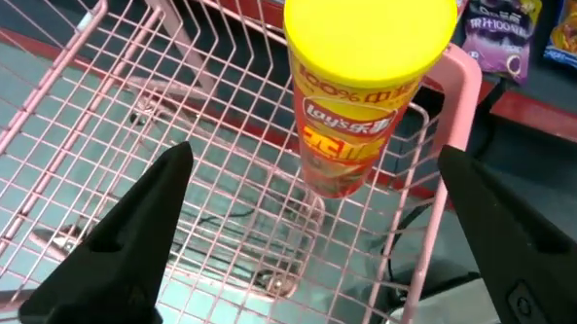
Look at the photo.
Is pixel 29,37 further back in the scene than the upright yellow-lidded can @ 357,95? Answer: yes
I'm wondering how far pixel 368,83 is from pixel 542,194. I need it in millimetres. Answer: about 1029 mm
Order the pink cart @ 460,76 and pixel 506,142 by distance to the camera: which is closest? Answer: the pink cart @ 460,76
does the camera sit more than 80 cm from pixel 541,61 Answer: no
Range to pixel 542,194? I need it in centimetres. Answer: about 87.4 cm
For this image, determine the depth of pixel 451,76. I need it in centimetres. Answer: about 23.5 cm
